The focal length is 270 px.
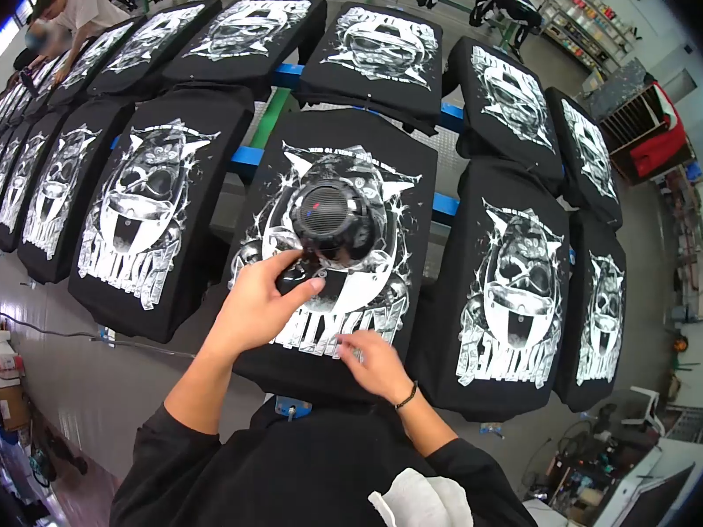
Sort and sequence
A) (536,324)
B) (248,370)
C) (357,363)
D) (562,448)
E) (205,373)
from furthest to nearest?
(562,448), (536,324), (248,370), (357,363), (205,373)

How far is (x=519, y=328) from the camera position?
58.0 cm

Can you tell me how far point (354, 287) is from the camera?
1.771 ft

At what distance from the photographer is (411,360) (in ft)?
1.941

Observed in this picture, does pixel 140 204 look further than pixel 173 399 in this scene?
Yes

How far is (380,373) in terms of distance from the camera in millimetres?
390

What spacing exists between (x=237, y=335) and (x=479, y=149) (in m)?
0.766

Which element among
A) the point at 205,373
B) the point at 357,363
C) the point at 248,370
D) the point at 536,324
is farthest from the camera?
the point at 536,324

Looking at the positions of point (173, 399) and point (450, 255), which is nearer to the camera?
point (173, 399)

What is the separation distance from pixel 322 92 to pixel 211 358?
2.220 ft

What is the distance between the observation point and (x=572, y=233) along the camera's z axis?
726 millimetres

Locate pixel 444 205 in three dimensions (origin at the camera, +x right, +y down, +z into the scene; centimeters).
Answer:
(24.3, -15.1, 66.6)

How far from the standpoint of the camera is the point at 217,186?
0.584 metres

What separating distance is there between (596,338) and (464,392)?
595 millimetres

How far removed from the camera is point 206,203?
0.555 m

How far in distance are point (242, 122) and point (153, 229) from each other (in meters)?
0.346

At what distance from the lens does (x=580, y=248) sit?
698mm

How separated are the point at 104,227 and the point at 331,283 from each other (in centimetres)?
62.0

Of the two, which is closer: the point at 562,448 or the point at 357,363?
the point at 357,363

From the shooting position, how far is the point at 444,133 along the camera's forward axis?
1631 millimetres

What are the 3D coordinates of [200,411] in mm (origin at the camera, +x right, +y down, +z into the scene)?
(-177, 175, 247)

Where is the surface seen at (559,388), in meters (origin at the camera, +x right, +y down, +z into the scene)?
(0.674, 0.402, 0.608)

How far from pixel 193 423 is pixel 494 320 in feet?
2.060
